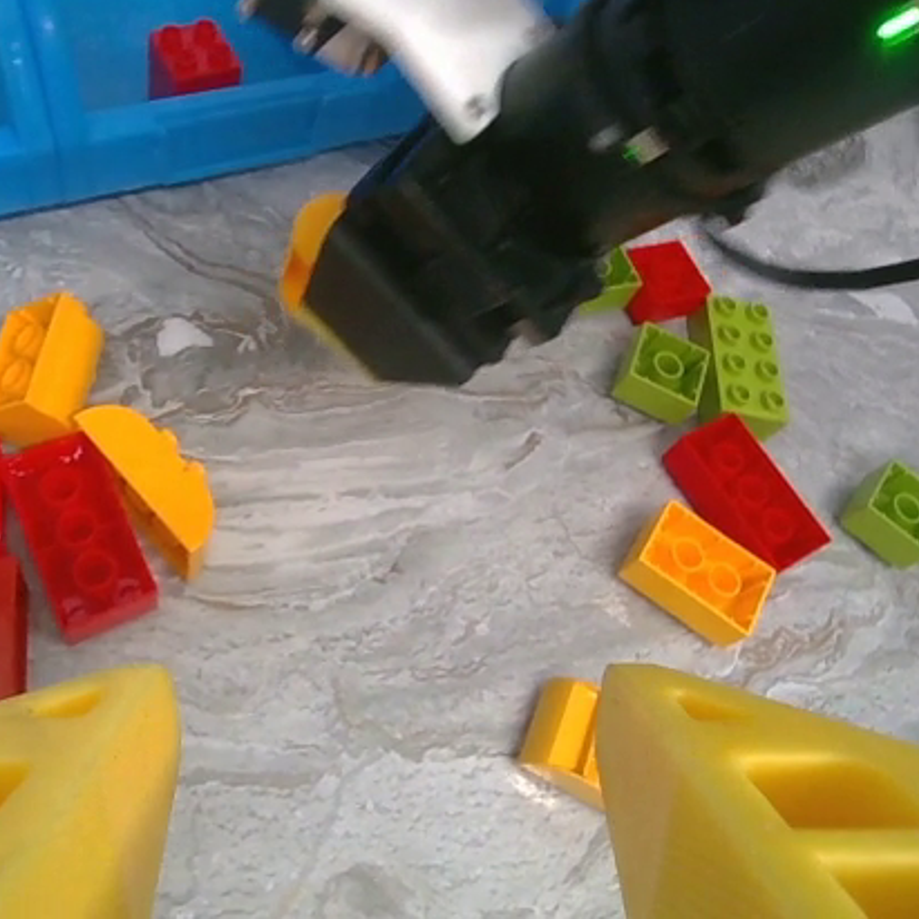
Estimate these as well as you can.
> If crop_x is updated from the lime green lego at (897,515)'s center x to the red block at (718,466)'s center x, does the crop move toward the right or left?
left
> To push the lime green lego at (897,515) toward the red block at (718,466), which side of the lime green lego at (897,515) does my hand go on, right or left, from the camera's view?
right
